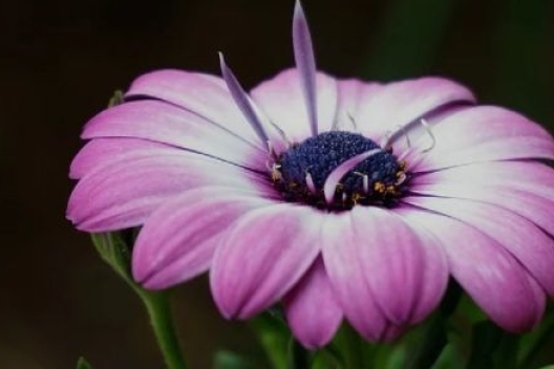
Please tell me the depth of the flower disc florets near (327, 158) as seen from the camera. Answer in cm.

26.9

